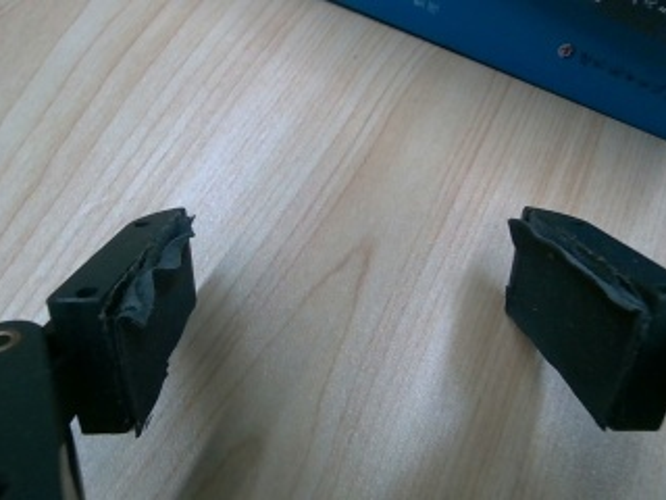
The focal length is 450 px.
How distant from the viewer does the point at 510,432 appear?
92mm

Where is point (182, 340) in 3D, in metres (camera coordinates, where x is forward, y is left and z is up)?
(0.098, 0.033, -0.020)

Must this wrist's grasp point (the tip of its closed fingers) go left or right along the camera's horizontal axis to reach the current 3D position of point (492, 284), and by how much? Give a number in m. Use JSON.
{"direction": "right", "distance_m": 0.030}

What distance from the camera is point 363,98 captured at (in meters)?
0.128

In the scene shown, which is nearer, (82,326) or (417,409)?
(82,326)

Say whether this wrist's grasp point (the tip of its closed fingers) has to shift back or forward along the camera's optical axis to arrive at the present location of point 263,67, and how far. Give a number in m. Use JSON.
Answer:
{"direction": "forward", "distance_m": 0.019}

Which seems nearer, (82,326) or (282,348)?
(82,326)

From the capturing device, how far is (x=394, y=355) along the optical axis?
0.322ft

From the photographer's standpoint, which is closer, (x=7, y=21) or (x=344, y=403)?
(x=344, y=403)

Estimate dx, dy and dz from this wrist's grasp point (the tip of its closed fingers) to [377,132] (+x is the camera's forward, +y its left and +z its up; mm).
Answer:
(11, -5, 38)

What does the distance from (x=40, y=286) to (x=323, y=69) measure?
3.71 inches

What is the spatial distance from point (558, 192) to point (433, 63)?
52mm

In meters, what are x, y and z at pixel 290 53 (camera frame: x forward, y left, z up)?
(0.134, 0.013, 0.059)

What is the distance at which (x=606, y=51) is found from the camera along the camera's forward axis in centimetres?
11.4

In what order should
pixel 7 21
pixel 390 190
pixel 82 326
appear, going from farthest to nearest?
pixel 7 21
pixel 390 190
pixel 82 326

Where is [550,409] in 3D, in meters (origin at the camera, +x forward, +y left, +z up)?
(0.095, -0.045, -0.033)

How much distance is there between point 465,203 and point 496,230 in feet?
0.033

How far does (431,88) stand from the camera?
0.428 ft

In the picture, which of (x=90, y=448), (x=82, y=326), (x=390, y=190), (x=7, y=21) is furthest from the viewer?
(x=7, y=21)

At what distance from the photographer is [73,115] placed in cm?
12.2

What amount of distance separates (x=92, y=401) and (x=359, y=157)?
0.084 meters

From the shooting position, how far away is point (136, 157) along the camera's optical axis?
0.384ft

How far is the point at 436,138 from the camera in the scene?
0.123 metres

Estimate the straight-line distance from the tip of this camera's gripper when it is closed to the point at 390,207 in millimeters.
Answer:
19

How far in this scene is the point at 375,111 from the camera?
12.6 centimetres

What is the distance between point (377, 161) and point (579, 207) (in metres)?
0.053

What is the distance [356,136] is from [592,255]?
0.068 metres
